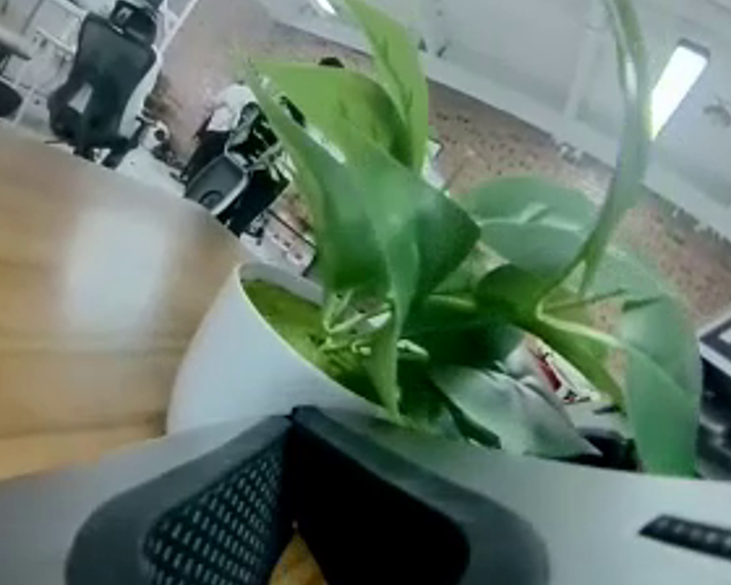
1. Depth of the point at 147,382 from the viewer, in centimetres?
18.4
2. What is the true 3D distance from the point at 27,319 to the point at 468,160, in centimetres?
428.1
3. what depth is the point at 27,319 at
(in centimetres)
15.0
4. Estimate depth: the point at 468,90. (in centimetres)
400.8
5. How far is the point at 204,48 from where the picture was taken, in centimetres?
347.7
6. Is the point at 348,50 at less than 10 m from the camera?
Yes.
